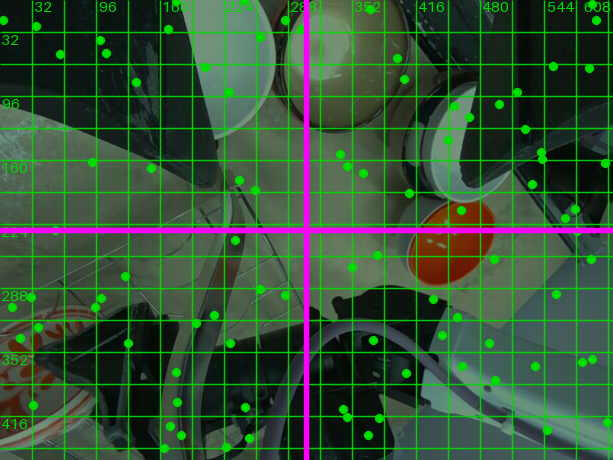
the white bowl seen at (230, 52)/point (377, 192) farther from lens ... Point (377, 192)
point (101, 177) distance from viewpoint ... 14.0 inches
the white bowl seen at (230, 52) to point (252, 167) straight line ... 5.0 inches
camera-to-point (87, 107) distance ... 3.1 inches
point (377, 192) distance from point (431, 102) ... 5.6 inches
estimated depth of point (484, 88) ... 4.8 inches
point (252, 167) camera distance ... 15.8 inches
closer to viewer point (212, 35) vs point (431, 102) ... Point (212, 35)
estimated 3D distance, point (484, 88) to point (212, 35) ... 9.0 inches
